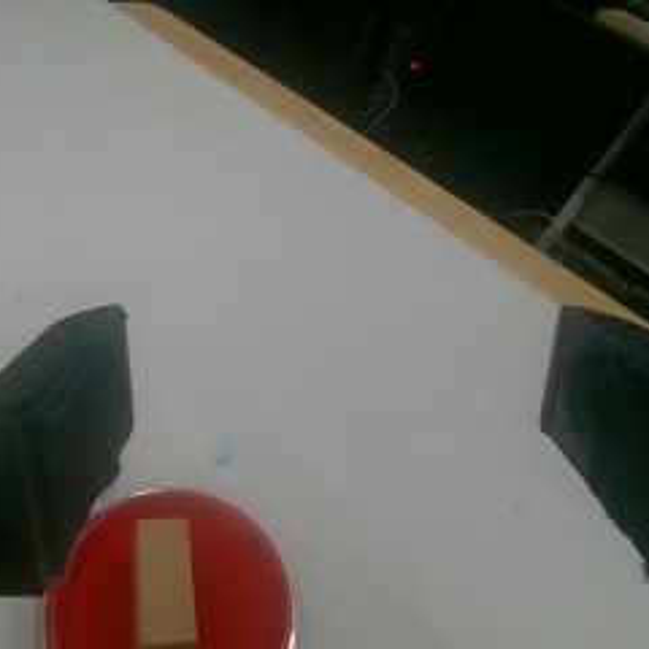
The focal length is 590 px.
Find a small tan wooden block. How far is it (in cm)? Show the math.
Position in the image: (163, 558)
Edge pixels: (136, 584), (190, 584)
Apparent span = 190 - 136 = 54 px
True span: about 1.5 cm
Distance = focal length * true span / apparent span = 590 * 1.5 / 54 = 16.4 cm
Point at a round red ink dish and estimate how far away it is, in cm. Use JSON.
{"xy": [247, 615], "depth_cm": 18.6}
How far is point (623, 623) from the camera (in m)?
0.242
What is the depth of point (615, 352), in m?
0.081
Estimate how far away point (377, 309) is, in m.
0.340
